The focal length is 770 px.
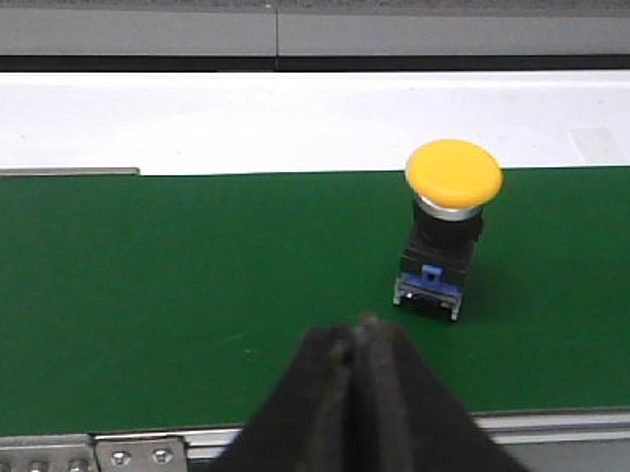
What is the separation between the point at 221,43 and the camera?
1.921 feet

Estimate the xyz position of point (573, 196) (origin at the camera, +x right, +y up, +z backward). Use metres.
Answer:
(0.135, 0.021, -0.400)

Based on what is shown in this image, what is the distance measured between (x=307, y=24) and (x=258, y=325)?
30.6 cm

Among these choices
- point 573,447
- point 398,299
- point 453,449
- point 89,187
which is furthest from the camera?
point 89,187

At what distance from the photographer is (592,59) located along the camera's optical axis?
60.2cm

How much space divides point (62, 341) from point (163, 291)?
4.7 centimetres

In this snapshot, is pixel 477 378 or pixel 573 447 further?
pixel 573 447

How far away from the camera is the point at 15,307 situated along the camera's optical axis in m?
0.347

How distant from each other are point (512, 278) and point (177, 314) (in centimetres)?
15.4

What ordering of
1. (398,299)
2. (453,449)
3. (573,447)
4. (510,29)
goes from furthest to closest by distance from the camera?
(510,29), (573,447), (398,299), (453,449)

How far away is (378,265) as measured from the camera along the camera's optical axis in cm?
36.5

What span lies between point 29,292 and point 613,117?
1.376 ft

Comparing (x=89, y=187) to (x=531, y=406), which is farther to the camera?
(x=89, y=187)

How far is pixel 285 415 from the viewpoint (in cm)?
8.8

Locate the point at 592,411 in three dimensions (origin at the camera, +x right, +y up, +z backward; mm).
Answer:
(113, -71, -314)

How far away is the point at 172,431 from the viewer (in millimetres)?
306

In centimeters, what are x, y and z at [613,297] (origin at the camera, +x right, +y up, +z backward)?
(13.7, -2.8, -35.3)

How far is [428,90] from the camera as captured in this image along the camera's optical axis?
1.908 feet

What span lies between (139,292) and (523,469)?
294 millimetres

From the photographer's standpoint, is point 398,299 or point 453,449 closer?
point 453,449

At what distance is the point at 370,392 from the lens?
0.329 feet

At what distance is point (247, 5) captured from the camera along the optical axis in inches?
21.75

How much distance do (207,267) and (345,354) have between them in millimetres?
264
